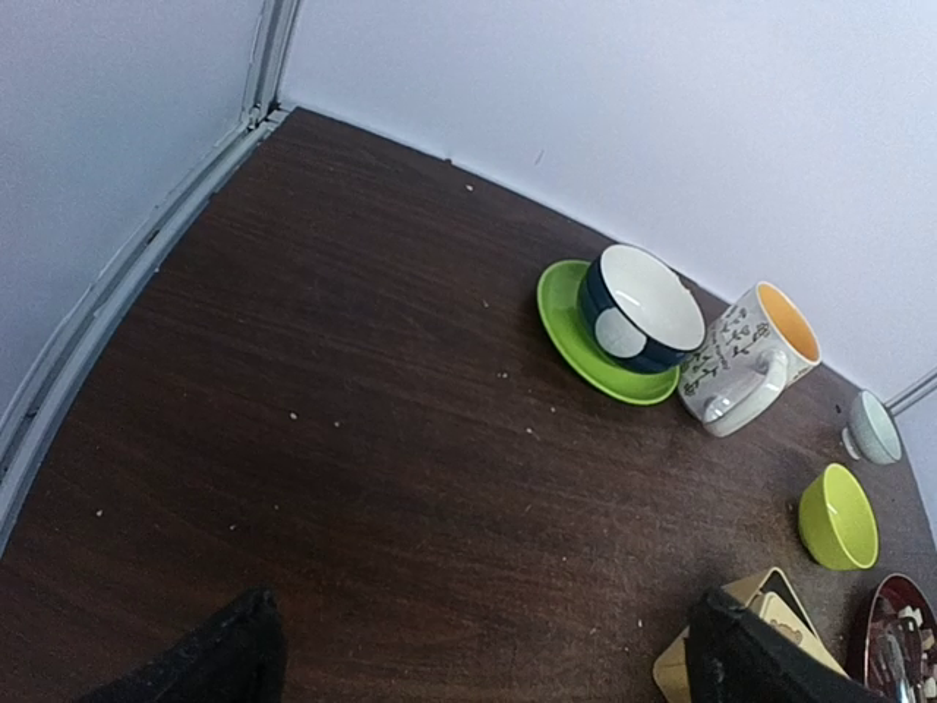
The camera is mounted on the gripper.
Left or right: which way must the jaws travel to line up with the green bowl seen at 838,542? Answer in a sentence.
Answer: To line up with the green bowl, the gripper must shift right.
Along the direction of approach, how far does the green bowl lie ahead of the tips? Measure in millimetres. No need to be exact. Answer in a sentence.
Answer: Measured along the approach axis, the fingertips are short of the green bowl by 190 mm.
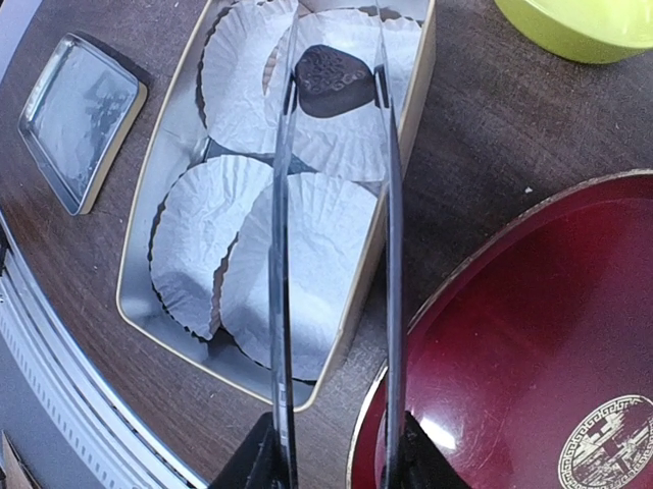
Left or right: which way must the jaws travel to line up with the red tray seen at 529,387? Answer in a sentence.
Answer: To line up with the red tray, the gripper must shift right.
Along the direction of approach, how far does the red tray lie ahead of the tips? Measure in millimetres. No need to be exact. Answer in a sentence.
Answer: Measured along the approach axis, the fingertips are short of the red tray by 40 mm.
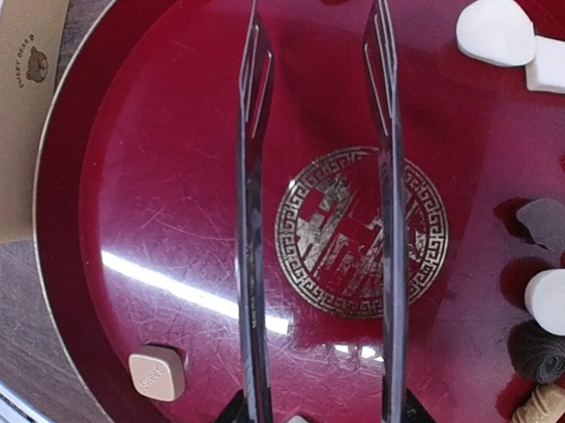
Left or right: which way must the jaws travel to line up with the red tray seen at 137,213? Answer in a sentence.
Answer: To line up with the red tray, the gripper must shift left.
Along the direction of approach, how far does the dark chocolate seen at 538,353 lie ahead of the tips? Measure in millimetres. No need to be exact. Answer in a sentence.
Answer: Measured along the approach axis, the fingertips are short of the dark chocolate seen at 538,353 by 25 mm.
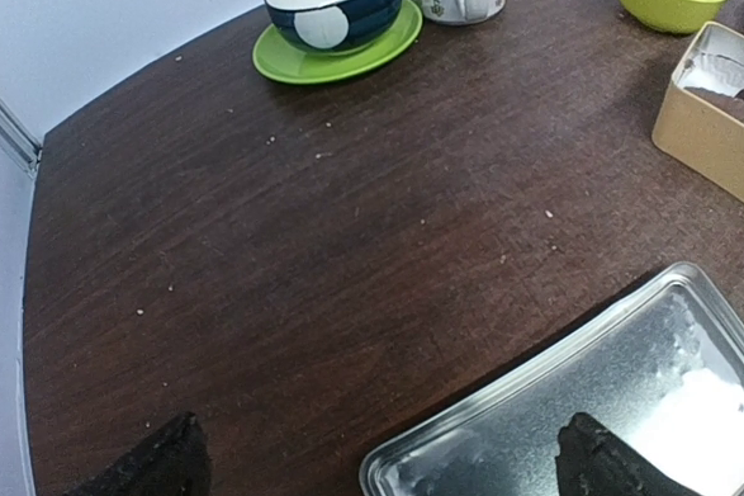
Left or right: which way must the jaws travel to line up with the green saucer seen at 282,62? Answer in a sentence.
Answer: To line up with the green saucer, the gripper must shift left.
Along the direction of approach, how far does the metal tray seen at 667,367 lie ahead of the tips? Measure in millimetres. No need to be exact. Answer in a sentence.
Answer: Measured along the approach axis, the fingertips are short of the metal tray by 58 mm.
